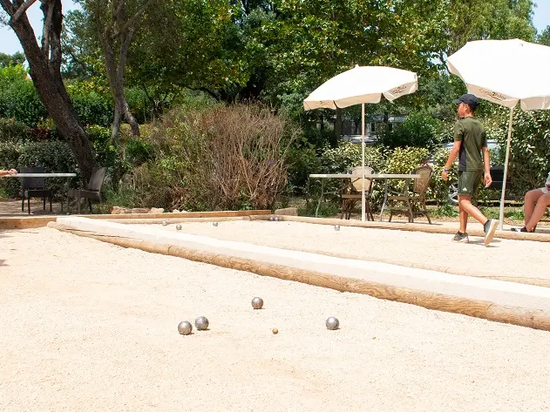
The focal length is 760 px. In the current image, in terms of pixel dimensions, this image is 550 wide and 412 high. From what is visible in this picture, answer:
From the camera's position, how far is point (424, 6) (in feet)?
75.5

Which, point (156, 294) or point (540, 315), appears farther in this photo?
point (156, 294)

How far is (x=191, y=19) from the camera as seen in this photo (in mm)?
24178

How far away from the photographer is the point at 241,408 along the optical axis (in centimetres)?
328

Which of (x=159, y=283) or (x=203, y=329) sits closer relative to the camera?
(x=203, y=329)

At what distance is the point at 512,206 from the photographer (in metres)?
15.6

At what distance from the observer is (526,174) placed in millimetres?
14658

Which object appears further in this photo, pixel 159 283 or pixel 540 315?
pixel 159 283

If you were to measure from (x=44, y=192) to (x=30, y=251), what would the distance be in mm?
5405

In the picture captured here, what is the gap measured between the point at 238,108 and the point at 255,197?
5.09 ft

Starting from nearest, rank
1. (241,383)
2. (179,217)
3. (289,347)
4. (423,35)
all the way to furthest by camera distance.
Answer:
(241,383), (289,347), (179,217), (423,35)

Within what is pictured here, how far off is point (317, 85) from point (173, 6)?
4.78 m

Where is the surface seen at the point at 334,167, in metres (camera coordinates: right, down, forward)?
(1.20, -0.77, 15.17)

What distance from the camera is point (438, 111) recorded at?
47734mm

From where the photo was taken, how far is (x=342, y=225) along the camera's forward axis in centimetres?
1137

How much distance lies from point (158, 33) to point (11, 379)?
2000cm

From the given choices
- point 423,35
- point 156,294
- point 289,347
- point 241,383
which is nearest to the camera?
point 241,383

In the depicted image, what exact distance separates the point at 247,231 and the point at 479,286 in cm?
566

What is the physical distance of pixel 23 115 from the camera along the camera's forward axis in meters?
30.5

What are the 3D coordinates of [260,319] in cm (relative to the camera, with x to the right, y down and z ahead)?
(-9, 75, 501)

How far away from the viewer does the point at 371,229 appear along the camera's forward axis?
35.8ft

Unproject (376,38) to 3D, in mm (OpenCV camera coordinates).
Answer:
(2890, -4739, 21241)

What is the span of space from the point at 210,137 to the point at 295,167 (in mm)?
2137
